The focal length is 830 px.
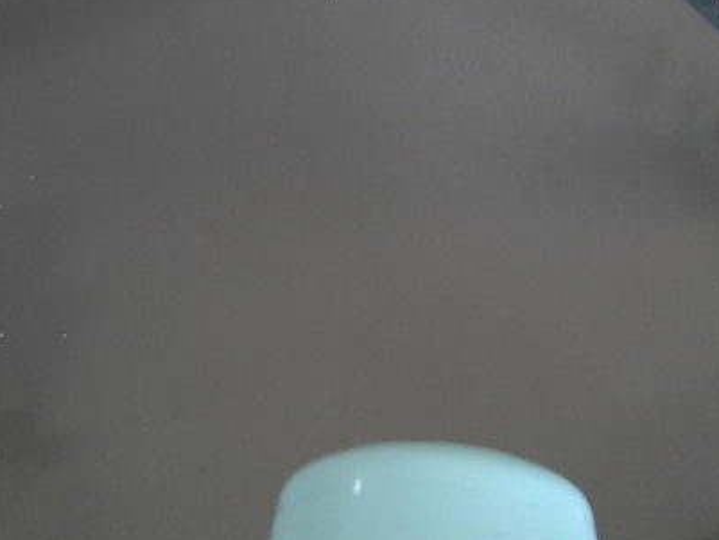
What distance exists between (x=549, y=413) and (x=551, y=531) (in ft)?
0.900

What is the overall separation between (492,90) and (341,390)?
23.6cm

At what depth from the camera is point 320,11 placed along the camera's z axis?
62.0 cm

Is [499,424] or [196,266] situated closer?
[499,424]

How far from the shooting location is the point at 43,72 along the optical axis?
617mm

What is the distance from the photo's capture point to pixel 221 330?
1.498 feet

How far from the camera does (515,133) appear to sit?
52.0cm

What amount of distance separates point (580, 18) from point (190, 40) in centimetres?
27.9

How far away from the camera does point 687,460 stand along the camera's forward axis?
1.256 ft

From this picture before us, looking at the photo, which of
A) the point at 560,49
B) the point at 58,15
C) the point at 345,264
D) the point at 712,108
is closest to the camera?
the point at 345,264

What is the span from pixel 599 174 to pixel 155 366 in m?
0.278

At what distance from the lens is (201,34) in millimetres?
621

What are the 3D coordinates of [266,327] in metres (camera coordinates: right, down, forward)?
(-0.051, 0.032, 0.454)

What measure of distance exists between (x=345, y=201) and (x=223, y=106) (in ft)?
0.420

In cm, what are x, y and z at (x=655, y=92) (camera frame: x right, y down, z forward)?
(18.4, -11.1, 52.6)

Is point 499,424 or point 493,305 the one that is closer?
point 499,424

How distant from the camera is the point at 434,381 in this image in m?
0.422

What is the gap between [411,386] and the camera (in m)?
0.422

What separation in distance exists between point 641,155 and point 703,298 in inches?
4.15

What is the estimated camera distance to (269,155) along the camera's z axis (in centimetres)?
53.5

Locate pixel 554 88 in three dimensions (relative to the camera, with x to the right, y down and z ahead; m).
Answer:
(0.125, -0.116, 0.540)

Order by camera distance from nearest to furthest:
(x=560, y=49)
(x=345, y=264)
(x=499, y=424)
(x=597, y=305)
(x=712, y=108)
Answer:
(x=499, y=424)
(x=597, y=305)
(x=345, y=264)
(x=712, y=108)
(x=560, y=49)

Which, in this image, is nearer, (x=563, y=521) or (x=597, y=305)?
(x=563, y=521)
